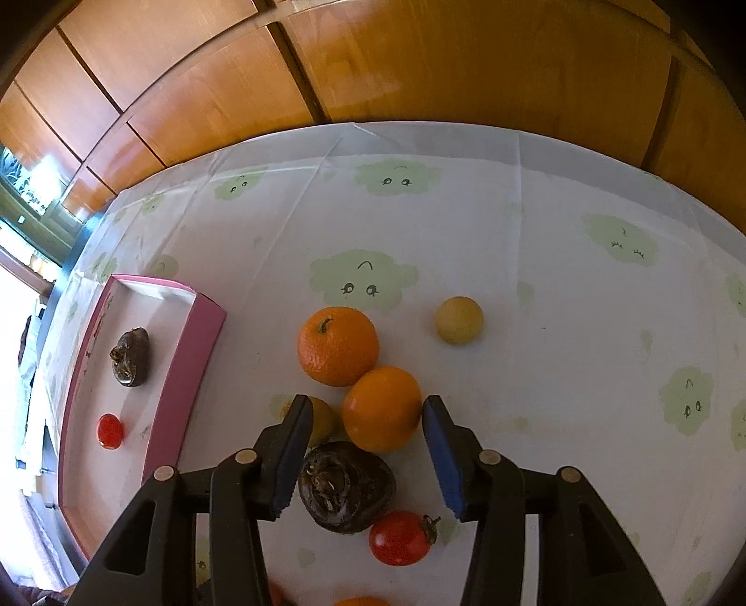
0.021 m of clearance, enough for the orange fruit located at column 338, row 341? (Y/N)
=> N.
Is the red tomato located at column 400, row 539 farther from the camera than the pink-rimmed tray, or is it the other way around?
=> pink-rimmed tray
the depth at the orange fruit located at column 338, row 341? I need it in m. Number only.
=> 0.124
